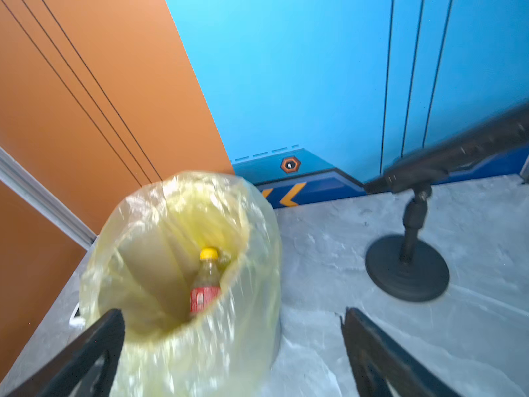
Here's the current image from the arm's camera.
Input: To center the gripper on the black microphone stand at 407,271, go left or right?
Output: right
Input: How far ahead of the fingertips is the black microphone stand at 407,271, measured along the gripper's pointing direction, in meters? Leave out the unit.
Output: 0.207
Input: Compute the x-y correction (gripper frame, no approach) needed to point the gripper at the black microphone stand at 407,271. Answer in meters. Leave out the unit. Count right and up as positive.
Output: (0.291, -0.186)
